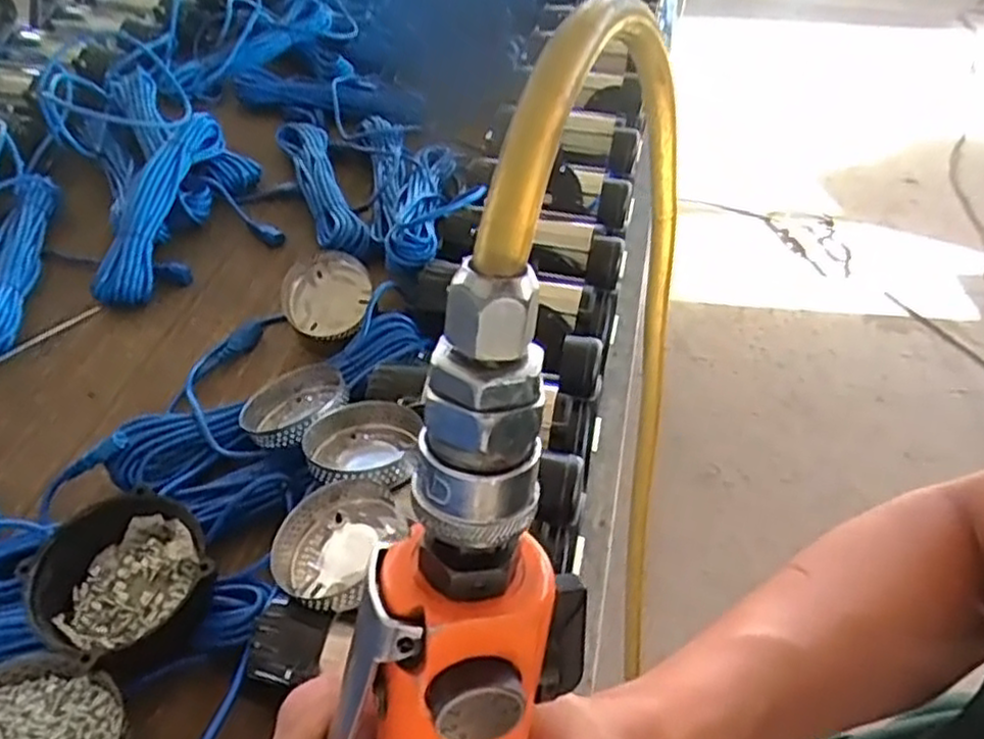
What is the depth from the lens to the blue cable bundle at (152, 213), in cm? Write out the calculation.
Edge pixels: (205, 112), (109, 305)
Real size parallel to the image plane ≈ 29.6 cm
Size in the image = √((205 - 109)² + (305 - 112)²) = 216 px
Focal length ≈ 730 px
Distance = focal length · real size / size in the image = 730 · 29.6 / 216 = 100.0 cm
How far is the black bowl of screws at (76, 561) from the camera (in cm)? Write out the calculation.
Edge pixels: (24, 587), (214, 587)
Real size parallel to the image plane ≈ 15.0 cm
Size in the image = 214 - 24 = 190 px
Distance = focal length · real size / size in the image = 730 · 15.0 / 190 = 57.6 cm
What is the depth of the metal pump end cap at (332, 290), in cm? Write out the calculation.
Edge pixels: (280, 295), (372, 295)
Real size parallel to the image plane ≈ 10.9 cm
Size in the image = 372 - 280 = 92 px
Distance = focal length · real size / size in the image = 730 · 10.9 / 92 = 86.5 cm
